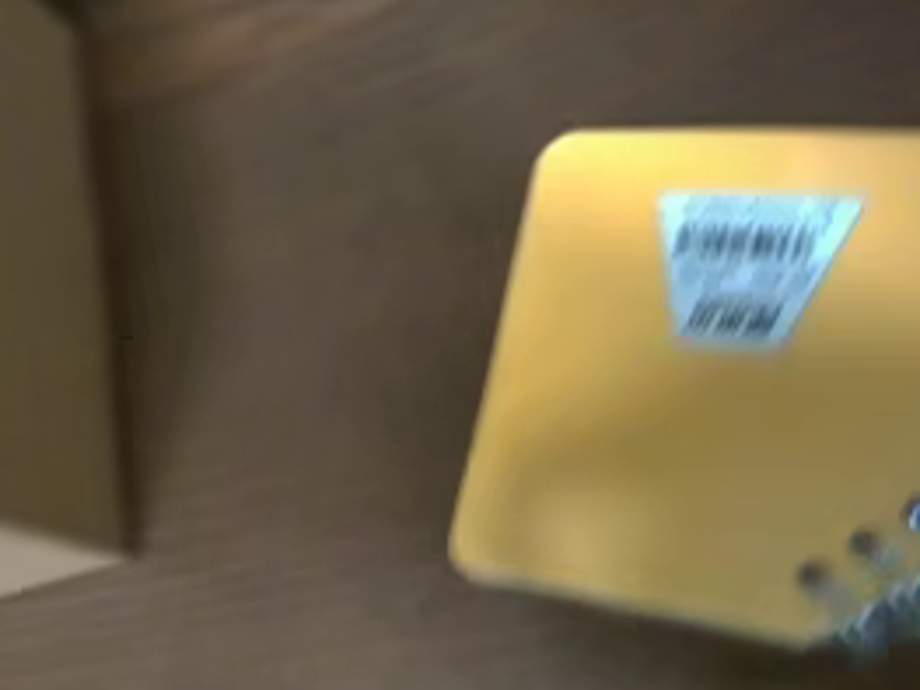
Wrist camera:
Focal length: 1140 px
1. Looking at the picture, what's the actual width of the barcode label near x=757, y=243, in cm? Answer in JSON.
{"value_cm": 2.3}
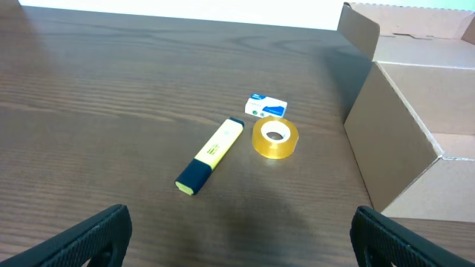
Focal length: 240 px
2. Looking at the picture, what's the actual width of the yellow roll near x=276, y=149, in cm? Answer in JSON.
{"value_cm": 5.4}
